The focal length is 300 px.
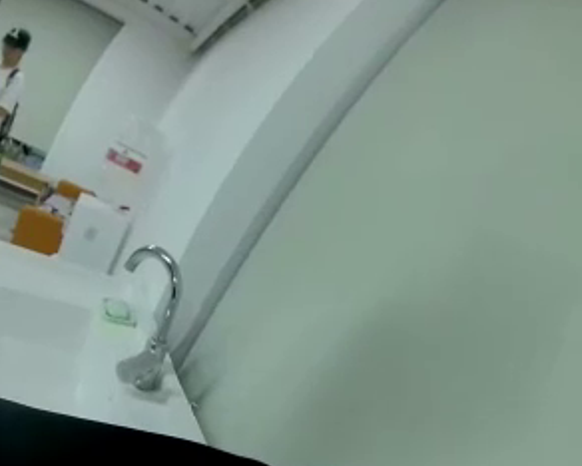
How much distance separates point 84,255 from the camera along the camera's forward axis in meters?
1.485

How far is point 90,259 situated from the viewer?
4.935ft

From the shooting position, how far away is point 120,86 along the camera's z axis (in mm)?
3686

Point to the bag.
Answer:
[14,453]

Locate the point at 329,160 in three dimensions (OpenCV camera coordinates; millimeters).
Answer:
(94, -183, 776)

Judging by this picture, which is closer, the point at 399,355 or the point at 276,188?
the point at 399,355

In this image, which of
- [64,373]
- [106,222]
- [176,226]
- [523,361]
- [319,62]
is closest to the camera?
[523,361]

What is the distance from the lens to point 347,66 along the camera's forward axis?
31.87 inches

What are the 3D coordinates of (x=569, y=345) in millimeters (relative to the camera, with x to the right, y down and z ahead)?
(316, 103, 245)

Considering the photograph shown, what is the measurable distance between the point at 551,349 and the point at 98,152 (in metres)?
4.572

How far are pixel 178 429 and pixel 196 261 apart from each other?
1.428 feet

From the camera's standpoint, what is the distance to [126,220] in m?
1.579

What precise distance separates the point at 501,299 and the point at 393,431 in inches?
9.14

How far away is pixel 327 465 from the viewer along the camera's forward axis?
0.367 metres

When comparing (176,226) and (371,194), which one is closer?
(371,194)

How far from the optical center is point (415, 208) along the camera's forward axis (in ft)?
1.693

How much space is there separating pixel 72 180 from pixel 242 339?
411.2cm

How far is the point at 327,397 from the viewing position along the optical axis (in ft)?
1.432
